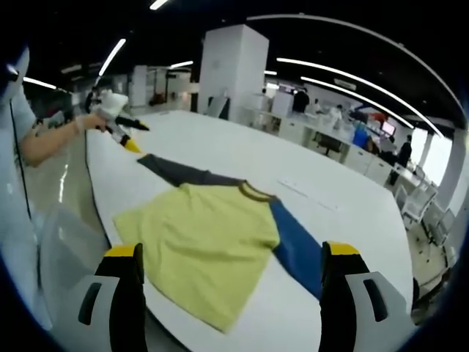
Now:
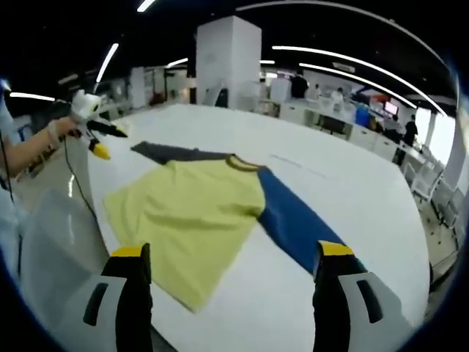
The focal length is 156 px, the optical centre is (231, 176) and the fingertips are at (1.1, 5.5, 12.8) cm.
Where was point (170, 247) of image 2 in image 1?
[197, 279]
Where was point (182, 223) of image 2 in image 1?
[204, 254]
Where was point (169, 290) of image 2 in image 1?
[202, 318]
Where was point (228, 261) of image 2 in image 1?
[250, 291]
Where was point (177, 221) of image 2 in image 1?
[199, 252]
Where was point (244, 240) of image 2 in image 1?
[262, 272]
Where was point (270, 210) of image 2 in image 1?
[284, 244]
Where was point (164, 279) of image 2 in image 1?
[196, 308]
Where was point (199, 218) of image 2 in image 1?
[222, 251]
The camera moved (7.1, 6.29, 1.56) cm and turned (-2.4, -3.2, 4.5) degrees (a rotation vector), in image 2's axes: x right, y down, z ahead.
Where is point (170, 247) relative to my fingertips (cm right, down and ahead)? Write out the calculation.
Match in image 1: (197, 279)
Lens distortion: too large to triangulate
Depth ≈ 24.0 cm
Right of the camera ≈ -10.8 cm
Down from the camera ≈ 12.5 cm
Offset = (right, down, depth) - fingertips = (-10.8, 12.5, 24.0) - (1.1, 5.5, 12.8) = (-11.9, 7.0, 11.2) cm
Between the fingers? no
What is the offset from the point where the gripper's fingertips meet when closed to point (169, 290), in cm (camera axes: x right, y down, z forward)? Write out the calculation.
Match in image 1: (202, 318)
Lens distortion: too large to triangulate
Depth ≈ 17.3 cm
Right of the camera ≈ -9.3 cm
Down from the camera ≈ 17.1 cm
Offset = (right, down, depth) - fingertips = (-9.3, 17.1, 17.3) - (1.1, 5.5, 12.8) = (-10.4, 11.6, 4.5) cm
Between the fingers? no
